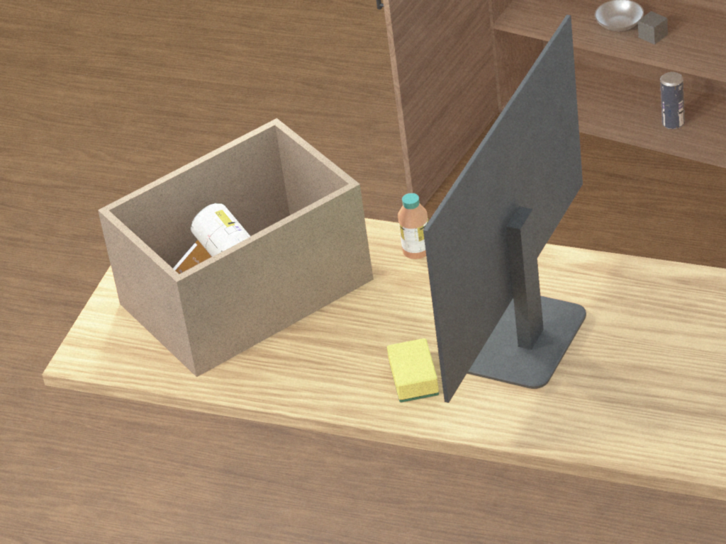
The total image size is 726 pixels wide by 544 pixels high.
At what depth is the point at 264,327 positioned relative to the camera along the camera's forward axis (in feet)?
14.626

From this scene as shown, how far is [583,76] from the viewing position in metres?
6.171

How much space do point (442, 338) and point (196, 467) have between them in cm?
139.0

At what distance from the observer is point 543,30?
5.908m

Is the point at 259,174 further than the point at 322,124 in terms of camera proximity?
No

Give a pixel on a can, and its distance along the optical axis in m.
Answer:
(217, 229), 4.432 m

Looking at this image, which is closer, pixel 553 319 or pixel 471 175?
pixel 471 175

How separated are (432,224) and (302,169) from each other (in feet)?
2.322

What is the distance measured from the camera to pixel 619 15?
19.399ft

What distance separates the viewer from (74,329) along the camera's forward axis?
4550 millimetres

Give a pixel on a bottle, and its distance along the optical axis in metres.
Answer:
[412,227], 4.545 metres

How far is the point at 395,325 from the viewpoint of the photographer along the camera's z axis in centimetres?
446.3

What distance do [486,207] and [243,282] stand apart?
502mm

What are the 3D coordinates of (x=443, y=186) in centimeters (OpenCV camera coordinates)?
(18.7, -19.9, 593.0)

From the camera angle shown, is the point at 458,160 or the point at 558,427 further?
the point at 458,160

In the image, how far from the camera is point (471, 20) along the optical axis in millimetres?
5858

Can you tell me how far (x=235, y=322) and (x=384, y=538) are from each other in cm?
86.1

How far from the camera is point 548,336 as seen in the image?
4384mm

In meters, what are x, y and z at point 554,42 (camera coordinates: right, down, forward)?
(0.317, -0.382, 4.229)
